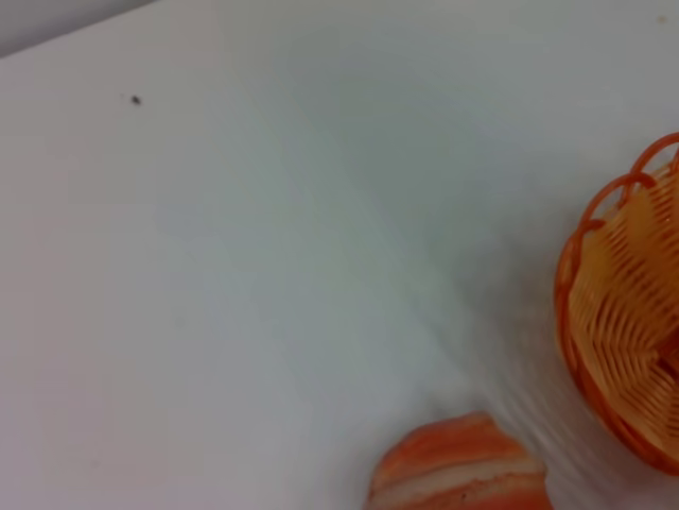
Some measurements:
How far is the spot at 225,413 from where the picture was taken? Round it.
Depth: 23 centimetres.
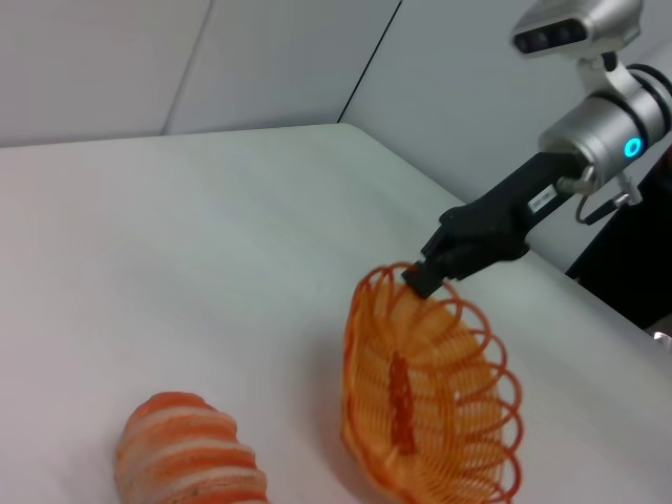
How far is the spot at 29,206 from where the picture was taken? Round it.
Depth: 44 centimetres.
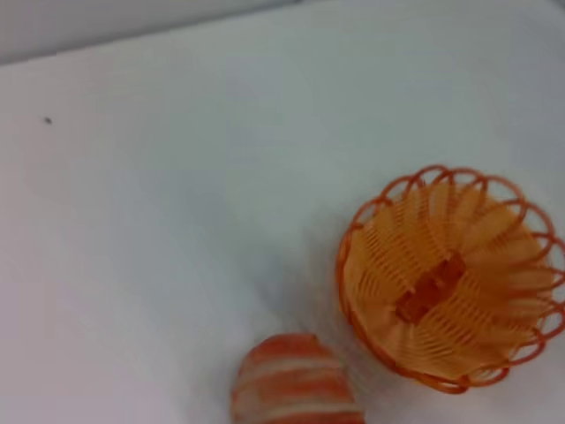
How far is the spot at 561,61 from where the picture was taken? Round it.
Depth: 61 centimetres.
